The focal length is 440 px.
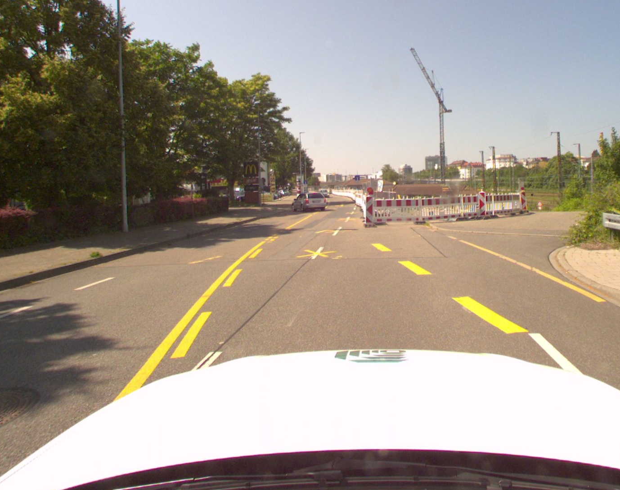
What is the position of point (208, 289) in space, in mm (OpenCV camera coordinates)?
(-1496, 647, 7119)

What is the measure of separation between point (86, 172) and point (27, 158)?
1747mm

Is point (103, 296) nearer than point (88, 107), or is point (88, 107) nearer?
point (103, 296)

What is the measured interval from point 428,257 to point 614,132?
2515 cm

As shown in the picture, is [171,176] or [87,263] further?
[171,176]

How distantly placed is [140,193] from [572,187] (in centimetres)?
3701

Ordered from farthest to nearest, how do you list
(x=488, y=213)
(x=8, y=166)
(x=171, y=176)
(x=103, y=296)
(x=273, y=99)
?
1. (x=273, y=99)
2. (x=171, y=176)
3. (x=488, y=213)
4. (x=8, y=166)
5. (x=103, y=296)

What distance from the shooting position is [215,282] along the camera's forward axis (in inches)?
300

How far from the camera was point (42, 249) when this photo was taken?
42.0 ft

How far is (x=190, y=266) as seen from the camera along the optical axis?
9.55 m

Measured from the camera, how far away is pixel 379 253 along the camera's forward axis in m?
9.96

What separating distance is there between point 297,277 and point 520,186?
70.8 ft

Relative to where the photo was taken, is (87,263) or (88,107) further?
(88,107)

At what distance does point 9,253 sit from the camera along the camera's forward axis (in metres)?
12.1

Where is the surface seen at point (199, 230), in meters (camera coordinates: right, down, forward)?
(-4.30, -0.67, 18.32)

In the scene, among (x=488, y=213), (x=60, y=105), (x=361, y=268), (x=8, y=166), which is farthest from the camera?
(x=488, y=213)

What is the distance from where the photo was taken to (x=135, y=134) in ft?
66.9

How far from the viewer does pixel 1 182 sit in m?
16.3

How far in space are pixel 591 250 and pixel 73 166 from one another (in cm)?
1465

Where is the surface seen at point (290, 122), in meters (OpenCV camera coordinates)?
(-1.98, -13.28, 47.22)

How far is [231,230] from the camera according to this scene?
18935mm

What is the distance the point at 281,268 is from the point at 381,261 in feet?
6.52

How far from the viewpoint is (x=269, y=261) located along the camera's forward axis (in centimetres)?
946
